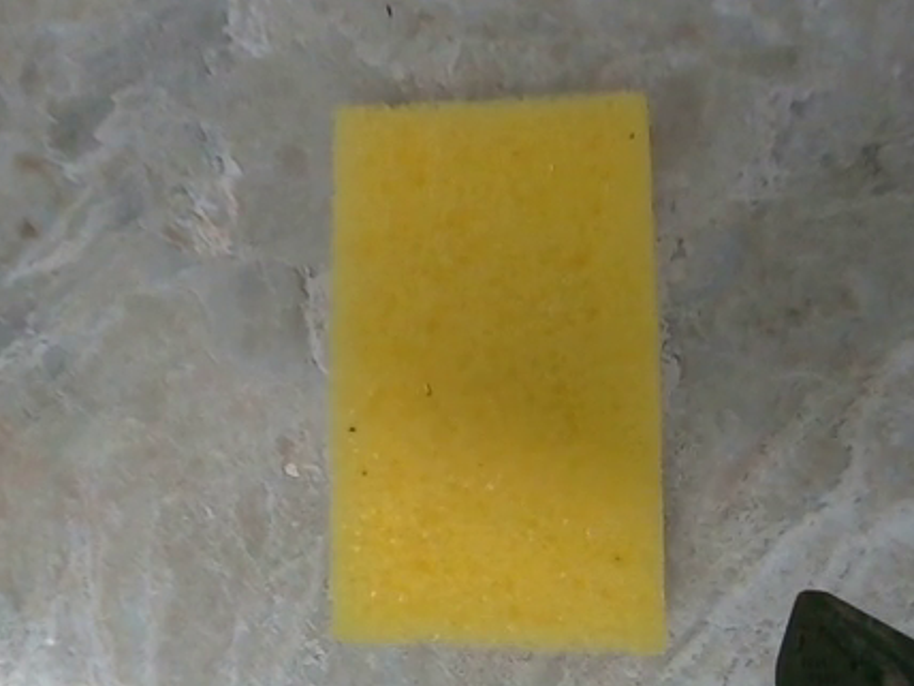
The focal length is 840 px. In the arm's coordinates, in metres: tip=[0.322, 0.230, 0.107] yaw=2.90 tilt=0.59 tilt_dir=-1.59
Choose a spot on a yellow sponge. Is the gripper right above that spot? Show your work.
Yellow sponge: at (500, 505)
Where the gripper would land: (429, 550)
Error right in the image ≈ 0.014 m
Error up in the image ≈ 0.010 m
Image right, in the arm's axes = (cos(yaw), sin(yaw)) = (cos(2.90), sin(2.90)) = (-0.971, 0.239)
Image up, in the arm's axes = (-sin(yaw), cos(yaw)) = (-0.239, -0.971)
Move = error right * image right + error up * image up = 0.014 * (-0.971, 0.239) + 0.010 * (-0.239, -0.971) = (-0.016, -0.006) m
Target = tip + move = (0.322, 0.230) + (-0.016, -0.006) = (0.306, 0.224) m
Distance to move = sqrt((-0.016)^2 + (-0.006)^2) = 0.017 m
Lined up (within 0.02 m)? 0.017 < 0.02, so yes
